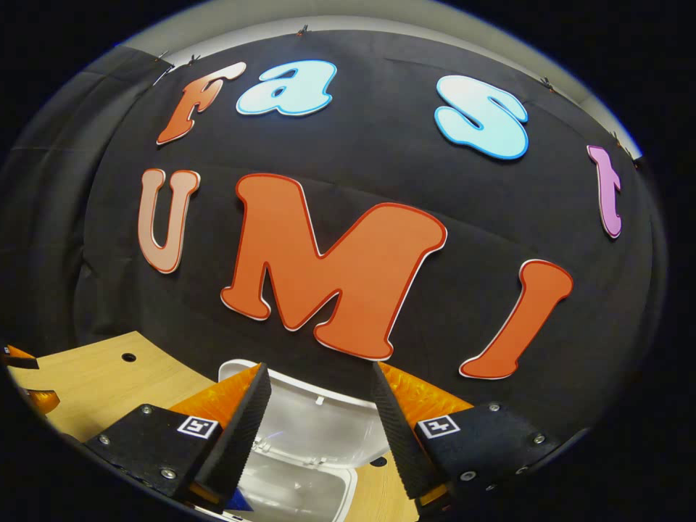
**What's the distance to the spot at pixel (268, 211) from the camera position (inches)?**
13.9 inches

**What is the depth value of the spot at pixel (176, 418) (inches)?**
2.0 inches

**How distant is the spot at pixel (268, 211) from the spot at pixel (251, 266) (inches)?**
4.4 inches

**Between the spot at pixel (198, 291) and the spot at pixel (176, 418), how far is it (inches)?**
17.7 inches

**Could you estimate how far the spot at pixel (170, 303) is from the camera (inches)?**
17.8 inches

